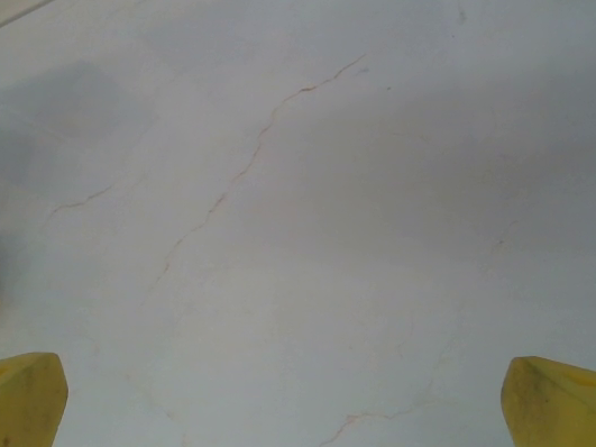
### Please tell me the depth of the spot at <245, 15> as seen from the camera.
Estimated at 363 millimeters.

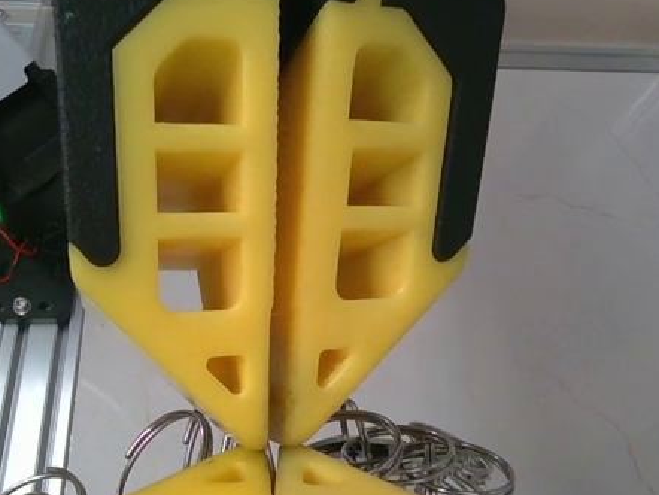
### Please tell me the depth of the spot at <88, 449> as seen from the camera.
Estimated at 388 millimeters.

